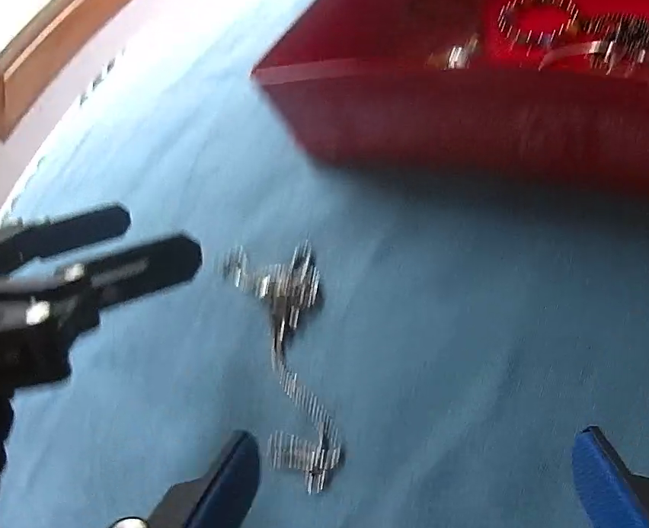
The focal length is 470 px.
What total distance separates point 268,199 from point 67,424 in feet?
0.682

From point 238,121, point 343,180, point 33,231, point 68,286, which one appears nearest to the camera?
point 68,286

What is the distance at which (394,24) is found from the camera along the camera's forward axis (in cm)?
32.9

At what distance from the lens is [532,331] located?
165 mm

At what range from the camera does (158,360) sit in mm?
259

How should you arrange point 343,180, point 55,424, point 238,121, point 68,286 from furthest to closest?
point 238,121
point 55,424
point 343,180
point 68,286

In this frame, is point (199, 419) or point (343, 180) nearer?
point (199, 419)

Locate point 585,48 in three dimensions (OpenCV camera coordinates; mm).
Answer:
(148, -135, 228)

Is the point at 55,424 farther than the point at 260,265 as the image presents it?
Yes

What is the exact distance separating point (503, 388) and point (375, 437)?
0.054 m

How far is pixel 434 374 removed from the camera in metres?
0.176

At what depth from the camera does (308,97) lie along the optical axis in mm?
223

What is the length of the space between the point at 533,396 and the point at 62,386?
1.031 feet

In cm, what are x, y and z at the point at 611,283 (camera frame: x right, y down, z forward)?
(11.1, 0.6, 15.8)

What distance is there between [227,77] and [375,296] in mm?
305

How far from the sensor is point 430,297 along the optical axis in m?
0.194

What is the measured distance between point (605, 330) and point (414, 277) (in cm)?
8.5

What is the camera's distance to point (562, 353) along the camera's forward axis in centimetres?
15.4

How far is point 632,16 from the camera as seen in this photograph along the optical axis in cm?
21.7

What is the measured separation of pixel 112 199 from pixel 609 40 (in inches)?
16.04

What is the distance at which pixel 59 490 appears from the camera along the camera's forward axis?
0.831 ft

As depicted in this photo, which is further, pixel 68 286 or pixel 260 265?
pixel 260 265

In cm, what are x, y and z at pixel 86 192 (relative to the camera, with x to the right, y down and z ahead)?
(-25.2, -7.8, 44.3)
